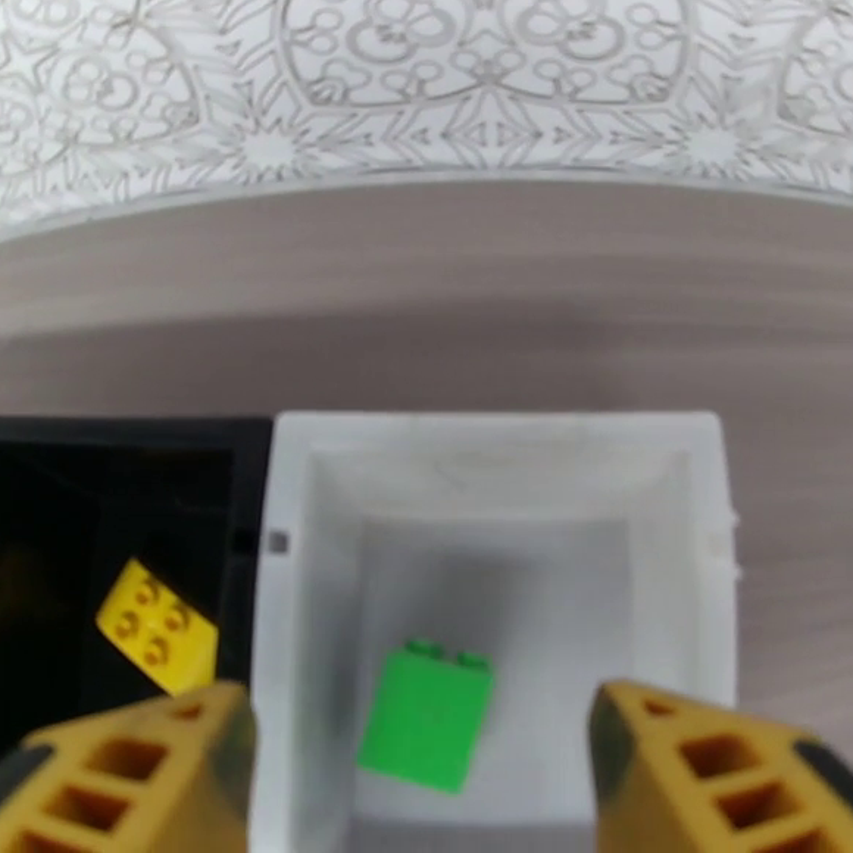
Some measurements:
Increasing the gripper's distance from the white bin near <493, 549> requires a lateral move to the left.
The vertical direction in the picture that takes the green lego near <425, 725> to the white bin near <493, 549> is up.
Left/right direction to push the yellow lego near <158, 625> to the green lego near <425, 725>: right.
